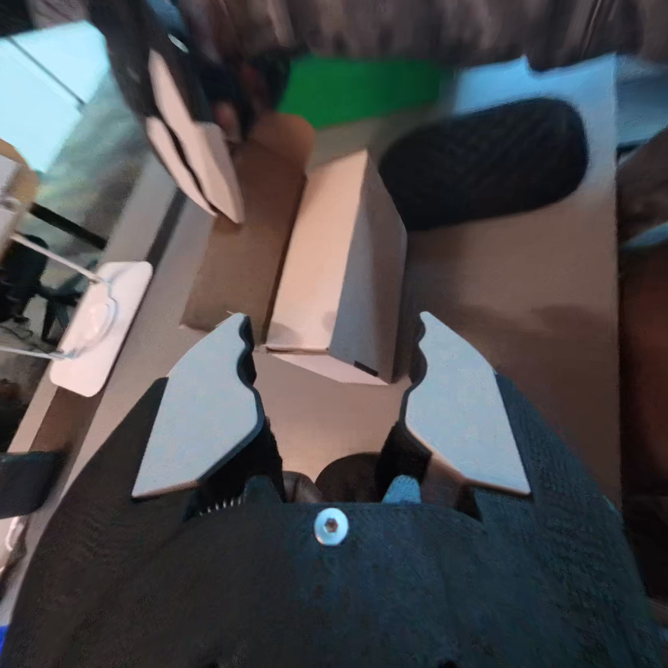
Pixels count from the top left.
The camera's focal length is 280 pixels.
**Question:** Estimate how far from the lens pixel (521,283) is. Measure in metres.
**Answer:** 0.234 m

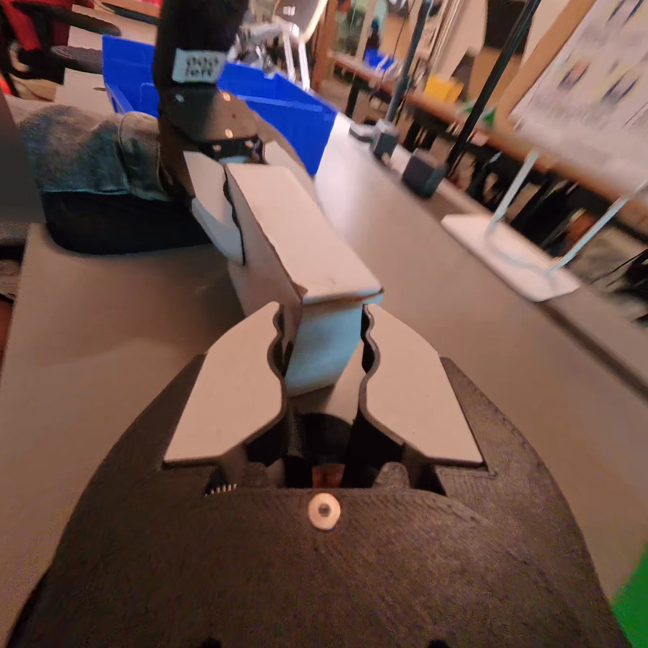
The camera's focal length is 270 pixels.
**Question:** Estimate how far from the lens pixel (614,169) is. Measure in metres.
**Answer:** 0.338 m

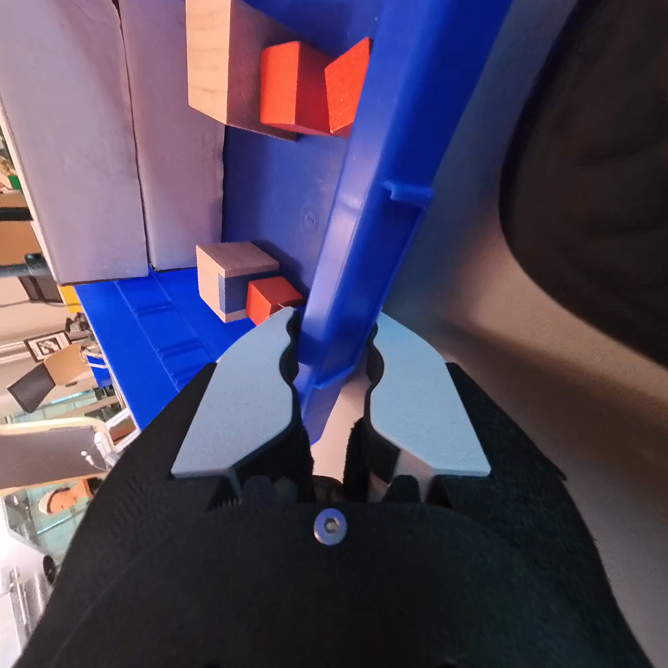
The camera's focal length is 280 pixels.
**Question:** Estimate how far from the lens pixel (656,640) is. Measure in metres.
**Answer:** 0.096 m

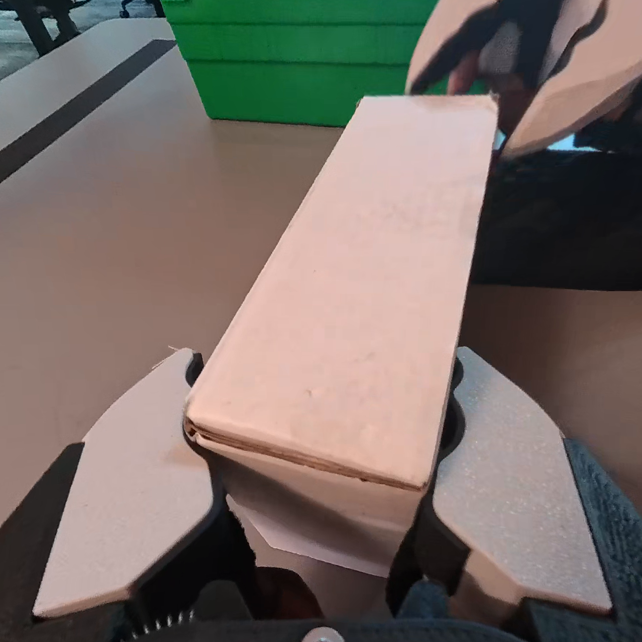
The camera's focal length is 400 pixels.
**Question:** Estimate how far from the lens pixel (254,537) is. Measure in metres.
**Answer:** 0.158 m

